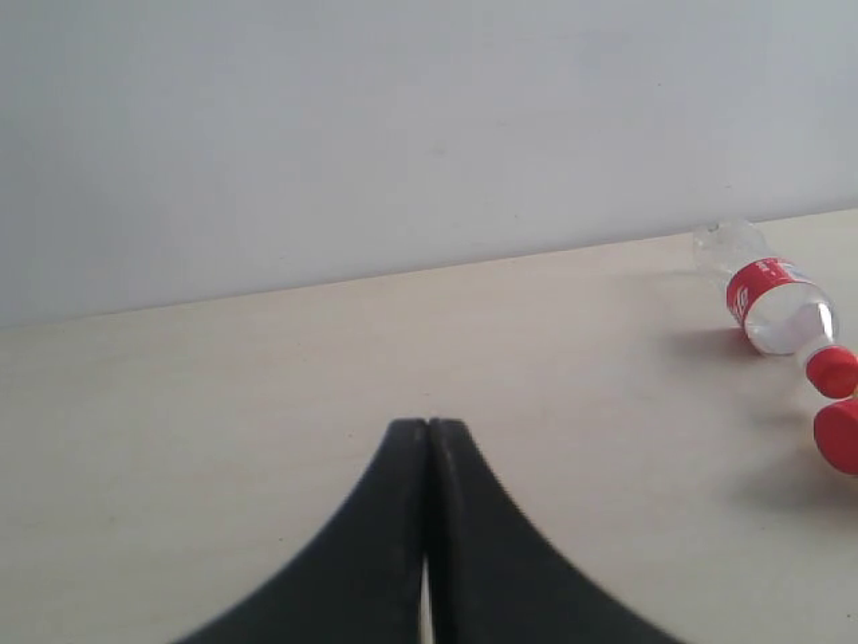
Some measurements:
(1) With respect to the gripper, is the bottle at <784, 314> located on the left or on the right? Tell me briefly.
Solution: Right, as far as I can tell.
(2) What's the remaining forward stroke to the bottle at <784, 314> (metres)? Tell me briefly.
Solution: About 0.341 m.
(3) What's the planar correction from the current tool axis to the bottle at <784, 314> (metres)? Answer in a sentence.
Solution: It's 0.255 m to the right and 0.111 m down in the gripper's frame.
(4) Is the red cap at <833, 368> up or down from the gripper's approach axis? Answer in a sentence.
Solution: Move the gripper down.
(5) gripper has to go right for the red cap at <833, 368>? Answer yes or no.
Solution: Yes.
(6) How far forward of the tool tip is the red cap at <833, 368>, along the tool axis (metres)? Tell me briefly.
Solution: Around 0.257 m to go.
